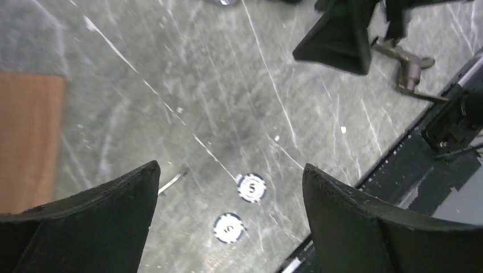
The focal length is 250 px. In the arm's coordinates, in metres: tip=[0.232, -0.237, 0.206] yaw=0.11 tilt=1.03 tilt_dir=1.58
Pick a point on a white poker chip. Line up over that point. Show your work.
White poker chip: pixel (228, 227)
Where the gripper would land: (212, 168)
Offset right in the picture ≈ 0.023 m
Offset up in the picture ≈ -0.080 m
Picture right, in the arm's axes = (cos(yaw), sin(yaw)) = (cos(0.11), sin(0.11)) = (0.994, 0.110)
Picture up, in the arm's axes = (-sin(yaw), cos(yaw)) = (-0.110, 0.994)
Move = offset right × picture right + offset up × picture up = 0.023 × (0.994, 0.110) + (-0.080) × (-0.110, 0.994) = (0.032, -0.077) m
New position = tip + move = (0.232, -0.237) + (0.032, -0.077) = (0.264, -0.314) m
Length of the move = √(0.032² + (-0.077)²) = 0.083 m
Lined up already (within 0.02 m)? 0.083 ≥ 0.02, so no
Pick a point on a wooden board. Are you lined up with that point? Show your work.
Wooden board: pixel (32, 92)
Where the gripper would land: (212, 168)
Offset right in the picture ≈ -0.224 m
Offset up in the picture ≈ 0.089 m
Picture right, in the arm's axes = (cos(yaw), sin(yaw)) = (cos(0.11), sin(0.11)) = (0.994, 0.110)
Picture up, in the arm's axes = (-sin(yaw), cos(yaw)) = (-0.110, 0.994)
Move = offset right × picture right + offset up × picture up = -0.224 × (0.994, 0.110) + 0.089 × (-0.110, 0.994) = (-0.232, 0.064) m
New position = tip + move = (0.232, -0.237) + (-0.232, 0.064) = (0.000, -0.173) m
Length of the move = √((-0.232)² + 0.064²) = 0.241 m
Lined up (within 0.02 m)? 0.241 ≥ 0.02, so no
